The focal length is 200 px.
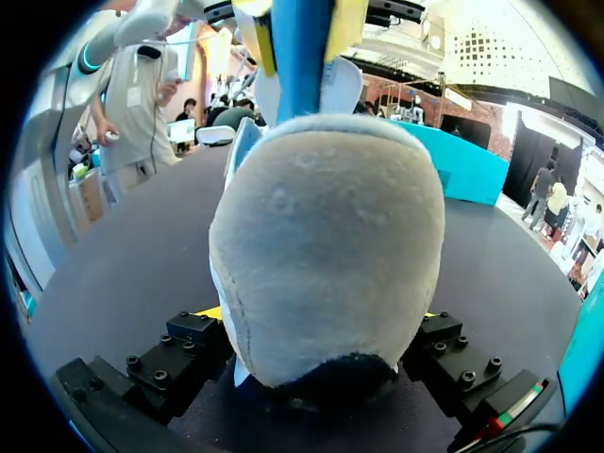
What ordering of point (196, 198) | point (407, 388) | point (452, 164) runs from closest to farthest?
point (407, 388) → point (196, 198) → point (452, 164)

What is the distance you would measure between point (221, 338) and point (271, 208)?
0.222 feet

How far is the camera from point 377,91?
501.6cm

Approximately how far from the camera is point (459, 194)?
368mm

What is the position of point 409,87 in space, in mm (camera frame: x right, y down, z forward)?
(2982, -4596, 4534)

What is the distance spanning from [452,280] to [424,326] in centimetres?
13.5

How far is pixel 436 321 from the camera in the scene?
0.071 metres

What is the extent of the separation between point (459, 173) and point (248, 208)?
457mm

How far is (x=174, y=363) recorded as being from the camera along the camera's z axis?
4.4 centimetres

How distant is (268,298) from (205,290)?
0.397ft

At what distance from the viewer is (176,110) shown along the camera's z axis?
8.292ft

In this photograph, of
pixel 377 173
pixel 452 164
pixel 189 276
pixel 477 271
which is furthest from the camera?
pixel 452 164

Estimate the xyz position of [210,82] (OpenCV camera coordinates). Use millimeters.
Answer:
(-2285, -3287, 2987)

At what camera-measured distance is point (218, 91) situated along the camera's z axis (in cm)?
315.7

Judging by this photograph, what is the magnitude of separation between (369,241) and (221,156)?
23.65 inches

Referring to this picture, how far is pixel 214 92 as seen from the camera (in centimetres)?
313.4

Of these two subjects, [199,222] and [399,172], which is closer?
[399,172]

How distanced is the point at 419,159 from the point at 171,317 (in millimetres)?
174

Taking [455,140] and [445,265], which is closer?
[445,265]

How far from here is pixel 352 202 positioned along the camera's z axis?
0.048m

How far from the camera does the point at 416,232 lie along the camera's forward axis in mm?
50

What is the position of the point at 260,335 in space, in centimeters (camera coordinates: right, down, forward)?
(-1.6, 3.0, 5.1)

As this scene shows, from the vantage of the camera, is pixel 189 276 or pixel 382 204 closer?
pixel 382 204
